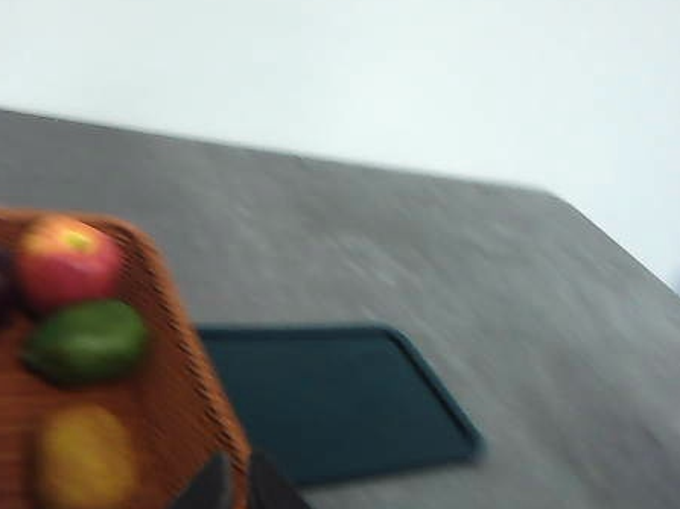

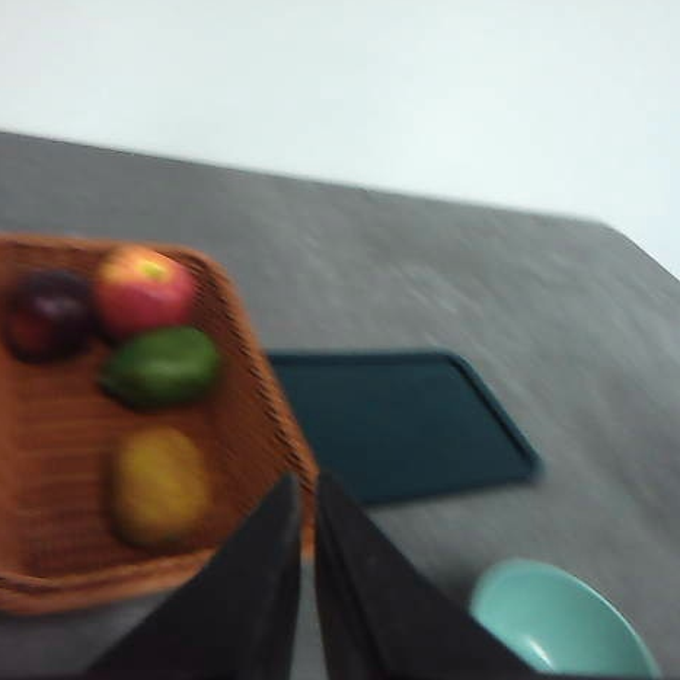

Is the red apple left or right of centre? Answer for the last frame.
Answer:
Left
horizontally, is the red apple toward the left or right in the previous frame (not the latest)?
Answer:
Left
